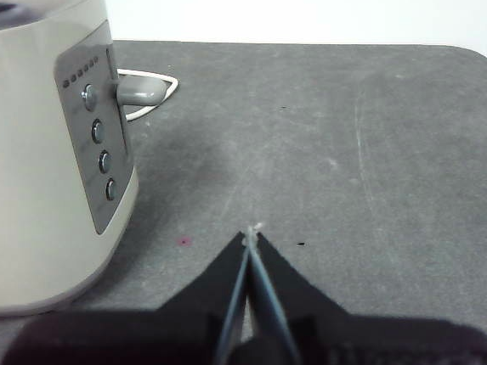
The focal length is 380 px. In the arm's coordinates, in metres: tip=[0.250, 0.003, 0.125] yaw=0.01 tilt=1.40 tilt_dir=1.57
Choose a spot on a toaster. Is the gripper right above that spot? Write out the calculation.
Toaster: pixel (28, 133)
Going straight down, the gripper lands: below the image
Error right in the image ≈ -0.101 m
Error up in the image ≈ 0.053 m
Image right, in the arm's axes = (cos(yaw), sin(yaw)) = (cos(0.01), sin(0.01)) = (1.000, 0.010)
Image up, in the arm's axes = (-sin(yaw), cos(yaw)) = (-0.010, 1.000)
Move = error right · image right + error up · image up = -0.101 · (1.000, 0.010) + 0.053 · (-0.010, 1.000) = (-0.102, 0.052) m
Target = tip + move = (0.250, 0.003) + (-0.102, 0.052) = (0.148, 0.055) m
Distance to move = √((-0.102)² + 0.052²) = 0.114 m
Lined up (within 0.02 m)? 0.114 ≥ 0.02, so no
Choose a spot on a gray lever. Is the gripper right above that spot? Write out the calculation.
Gray lever: pixel (139, 90)
Going straight down, the gripper lands: below the image
Error right in the image ≈ -0.076 m
Error up in the image ≈ 0.138 m
Image right, in the arm's axes = (cos(yaw), sin(yaw)) = (cos(0.01), sin(0.01)) = (1.000, 0.010)
Image up, in the arm's axes = (-sin(yaw), cos(yaw)) = (-0.010, 1.000)
Move = error right · image right + error up · image up = -0.076 · (1.000, 0.010) + 0.138 · (-0.010, 1.000) = (-0.077, 0.137) m
Target = tip + move = (0.250, 0.003) + (-0.077, 0.137) = (0.173, 0.140) m
Distance to move = √((-0.077)² + 0.137²) = 0.157 m
Lined up (within 0.02 m)? 0.157 ≥ 0.02, so no
